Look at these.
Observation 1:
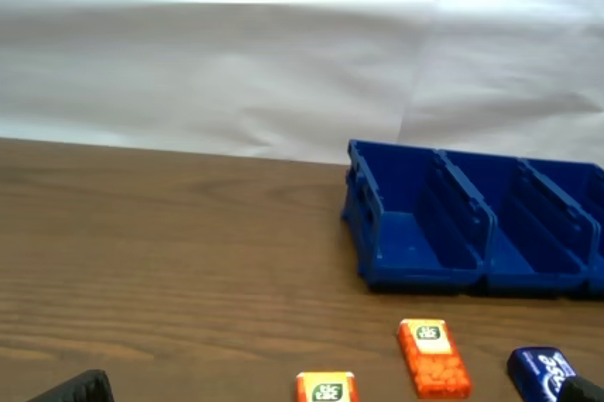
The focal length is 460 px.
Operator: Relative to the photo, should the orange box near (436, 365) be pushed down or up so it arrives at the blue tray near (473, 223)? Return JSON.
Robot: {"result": "up"}
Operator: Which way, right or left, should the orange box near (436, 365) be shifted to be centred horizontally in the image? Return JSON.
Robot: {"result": "left"}
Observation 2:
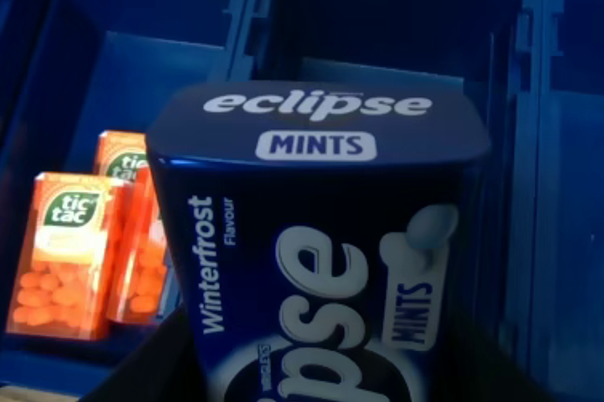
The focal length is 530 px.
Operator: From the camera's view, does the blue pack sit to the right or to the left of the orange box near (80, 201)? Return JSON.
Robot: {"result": "right"}
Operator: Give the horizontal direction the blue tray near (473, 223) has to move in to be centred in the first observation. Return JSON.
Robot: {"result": "left"}
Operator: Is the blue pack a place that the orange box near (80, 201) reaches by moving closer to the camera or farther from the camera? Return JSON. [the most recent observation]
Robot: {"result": "closer"}
